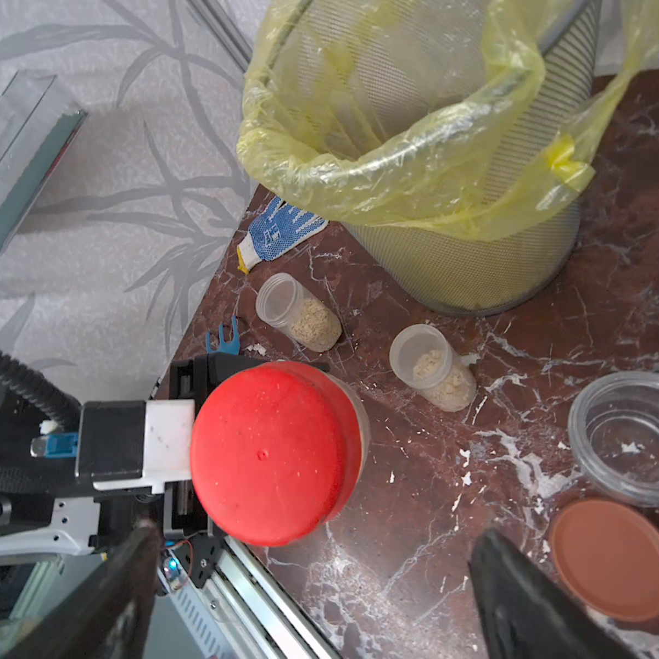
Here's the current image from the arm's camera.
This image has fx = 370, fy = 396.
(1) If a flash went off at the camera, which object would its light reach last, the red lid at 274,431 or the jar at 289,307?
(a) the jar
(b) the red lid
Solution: a
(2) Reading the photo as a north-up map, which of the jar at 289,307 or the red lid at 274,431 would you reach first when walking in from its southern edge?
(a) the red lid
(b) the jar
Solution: a
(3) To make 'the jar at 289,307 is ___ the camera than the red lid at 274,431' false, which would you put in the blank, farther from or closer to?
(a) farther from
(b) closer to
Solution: b
